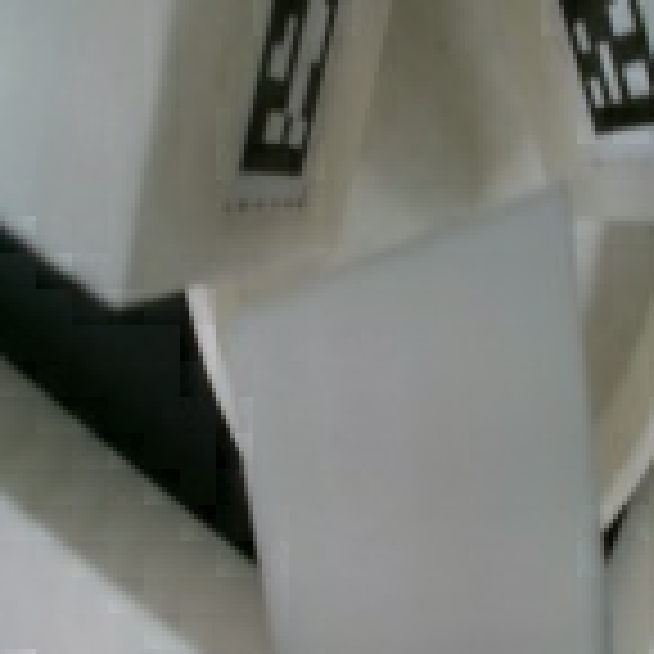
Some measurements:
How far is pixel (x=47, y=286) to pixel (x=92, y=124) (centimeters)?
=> Somewhere around 11.1 cm.
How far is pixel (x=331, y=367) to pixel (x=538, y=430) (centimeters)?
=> Somewhere around 2.4 cm.
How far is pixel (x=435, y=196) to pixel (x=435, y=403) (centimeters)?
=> Somewhere around 7.7 cm.
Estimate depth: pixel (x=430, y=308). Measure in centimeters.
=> Approximately 7.9 cm.
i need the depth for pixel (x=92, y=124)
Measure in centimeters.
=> Estimated at 7.5 cm.
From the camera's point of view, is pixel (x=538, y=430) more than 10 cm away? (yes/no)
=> No.
